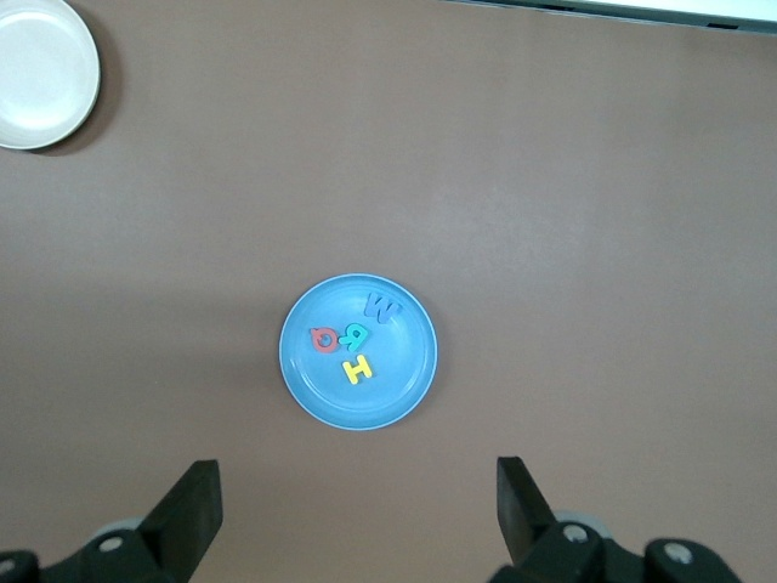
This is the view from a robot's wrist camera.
Give me the width of the blue plate seen at (407,383), please. Measure in centimetres. Digits only. Answer: 19.7
Could you work out the distance between the blue plate seen at (407,383) and the cream plate seen at (38,73)? Measure in centimetres. Digits only. Answer: 62.0
